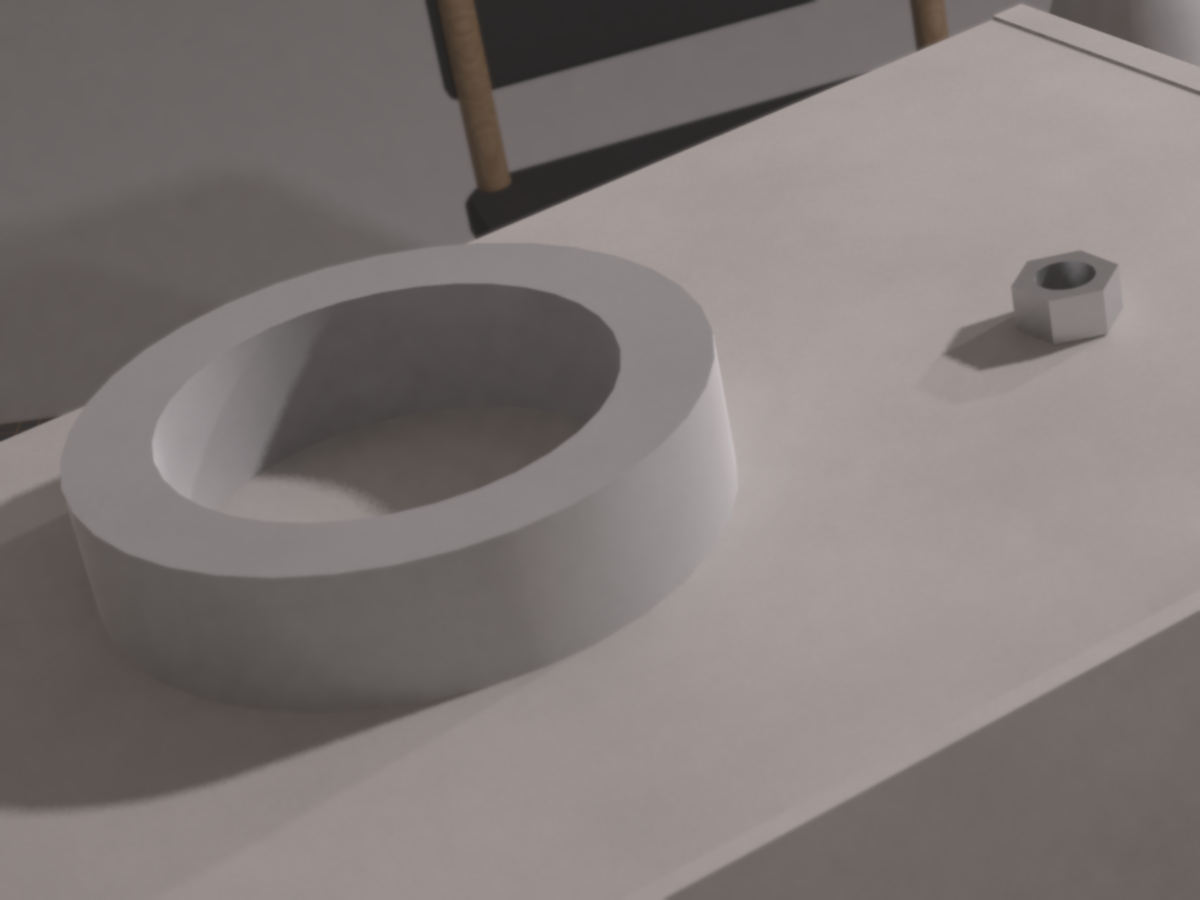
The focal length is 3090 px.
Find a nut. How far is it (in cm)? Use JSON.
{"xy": [1067, 297], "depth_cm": 51.3}
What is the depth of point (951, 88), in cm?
61.6
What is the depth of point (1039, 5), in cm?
379.3
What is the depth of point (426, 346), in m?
0.53
